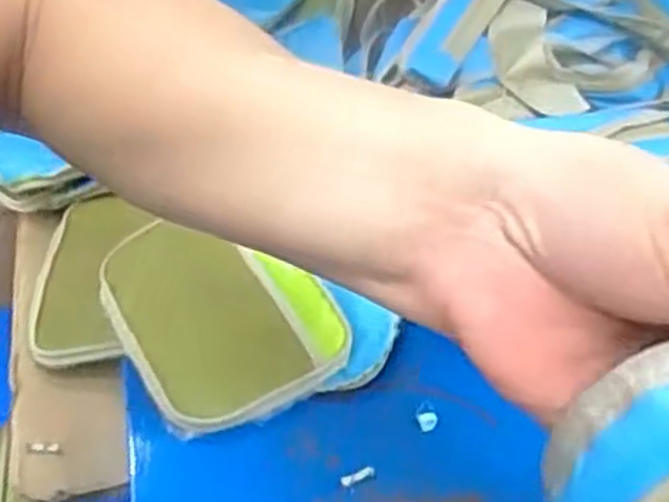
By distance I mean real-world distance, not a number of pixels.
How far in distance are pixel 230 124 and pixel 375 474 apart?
0.305 m

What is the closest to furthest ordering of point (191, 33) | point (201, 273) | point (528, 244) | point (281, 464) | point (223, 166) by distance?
1. point (528, 244)
2. point (223, 166)
3. point (191, 33)
4. point (281, 464)
5. point (201, 273)

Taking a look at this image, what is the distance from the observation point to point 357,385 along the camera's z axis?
1.914 ft

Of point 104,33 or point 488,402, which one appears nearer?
point 104,33

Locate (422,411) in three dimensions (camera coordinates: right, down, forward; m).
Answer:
(0.057, 0.104, 0.566)

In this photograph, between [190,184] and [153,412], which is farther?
[153,412]

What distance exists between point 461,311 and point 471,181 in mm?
36

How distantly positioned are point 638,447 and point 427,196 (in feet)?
0.281

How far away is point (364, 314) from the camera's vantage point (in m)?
0.612

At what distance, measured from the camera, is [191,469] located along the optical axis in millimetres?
547

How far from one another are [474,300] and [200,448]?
0.362 meters

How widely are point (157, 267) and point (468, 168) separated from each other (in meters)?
0.416

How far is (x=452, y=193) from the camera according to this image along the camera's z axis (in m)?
0.239

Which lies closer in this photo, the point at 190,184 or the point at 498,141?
the point at 498,141

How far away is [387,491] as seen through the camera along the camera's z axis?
51.9 centimetres

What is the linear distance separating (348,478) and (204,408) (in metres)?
0.103

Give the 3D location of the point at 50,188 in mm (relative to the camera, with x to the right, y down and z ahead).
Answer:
(-242, -53, 752)

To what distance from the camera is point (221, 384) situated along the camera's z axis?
22.22 inches

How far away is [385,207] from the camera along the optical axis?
24.7cm

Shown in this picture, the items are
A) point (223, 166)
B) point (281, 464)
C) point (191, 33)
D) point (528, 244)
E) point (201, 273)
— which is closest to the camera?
point (528, 244)

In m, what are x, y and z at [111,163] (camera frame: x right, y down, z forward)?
(-0.085, -0.034, 0.336)

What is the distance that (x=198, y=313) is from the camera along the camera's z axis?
1.931 feet

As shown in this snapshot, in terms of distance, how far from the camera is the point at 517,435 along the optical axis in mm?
540
